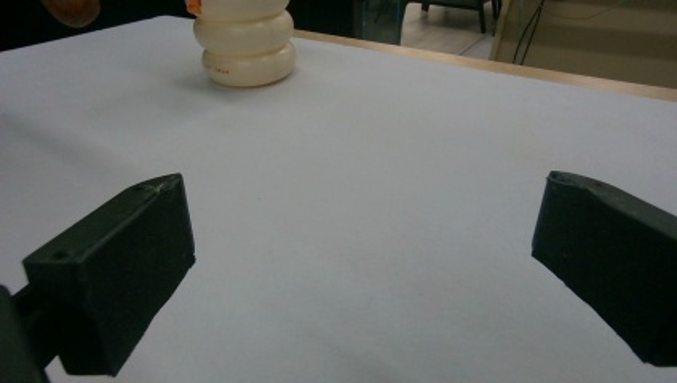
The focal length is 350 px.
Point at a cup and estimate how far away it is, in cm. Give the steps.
Position in the image: (245, 43)
Endpoints: (200, 43), (291, 43)
Span in the image = 291 - 200 = 91 px
True span ≈ 9.2 cm
Depth = focal length · true span / span in the image = 350 · 9.2 / 91 = 35.4 cm
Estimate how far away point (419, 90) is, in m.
0.355
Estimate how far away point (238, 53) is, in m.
0.342
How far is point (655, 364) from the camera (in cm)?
6.4
